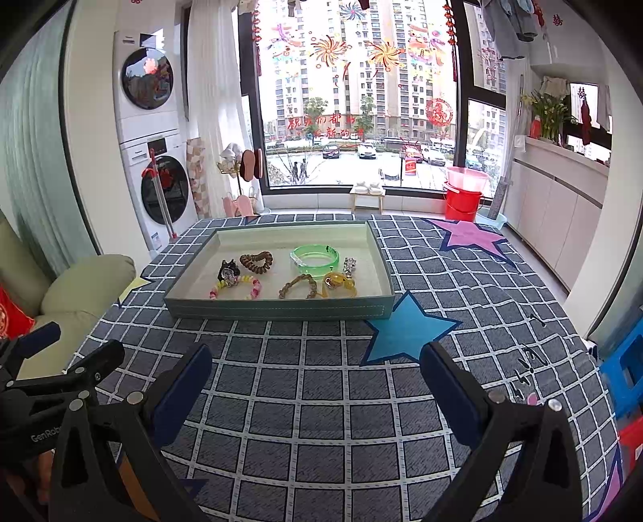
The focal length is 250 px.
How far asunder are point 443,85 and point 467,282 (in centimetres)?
205.8

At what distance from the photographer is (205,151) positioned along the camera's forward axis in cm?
167.0

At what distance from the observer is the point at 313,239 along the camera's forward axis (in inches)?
17.29

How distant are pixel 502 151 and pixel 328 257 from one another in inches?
86.30

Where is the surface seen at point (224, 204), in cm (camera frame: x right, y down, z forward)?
(-72.4, -56.1, 182.8)

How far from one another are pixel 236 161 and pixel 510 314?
192.0 cm

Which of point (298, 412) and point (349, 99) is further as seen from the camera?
point (349, 99)

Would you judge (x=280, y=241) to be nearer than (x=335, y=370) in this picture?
No

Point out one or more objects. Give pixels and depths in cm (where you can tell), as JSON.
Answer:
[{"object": "brown bead bracelet", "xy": [299, 286]}, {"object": "green bangle", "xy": [316, 261]}, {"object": "pink star", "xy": [470, 237], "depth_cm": 43.9}, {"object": "shallow grey-green tray", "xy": [277, 311], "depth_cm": 27.6}, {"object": "blue star", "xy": [406, 331], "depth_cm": 26.1}, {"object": "dark coiled bracelet", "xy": [257, 262]}]

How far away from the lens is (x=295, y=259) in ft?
1.183

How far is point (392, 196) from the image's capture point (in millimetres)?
1951

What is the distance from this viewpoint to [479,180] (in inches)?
57.93

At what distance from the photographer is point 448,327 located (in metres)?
0.258

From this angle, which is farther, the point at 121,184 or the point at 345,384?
the point at 121,184

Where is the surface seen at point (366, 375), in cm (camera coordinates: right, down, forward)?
(4.9, 9.7, 22.0)

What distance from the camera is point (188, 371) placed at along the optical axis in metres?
0.075

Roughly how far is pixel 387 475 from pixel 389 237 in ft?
1.281

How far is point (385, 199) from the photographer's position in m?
1.978
